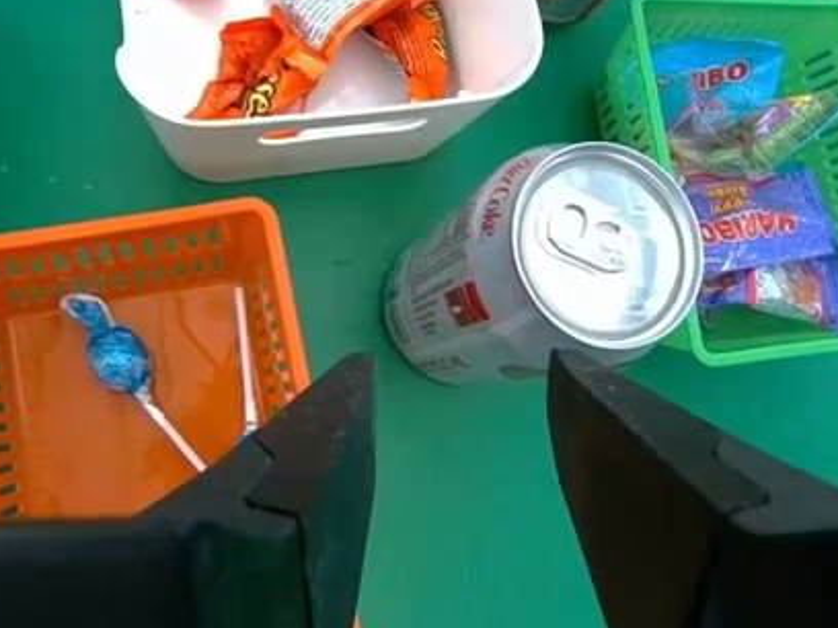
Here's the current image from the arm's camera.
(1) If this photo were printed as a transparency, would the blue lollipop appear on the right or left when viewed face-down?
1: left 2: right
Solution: 2
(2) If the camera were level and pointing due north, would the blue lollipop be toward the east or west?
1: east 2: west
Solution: 2
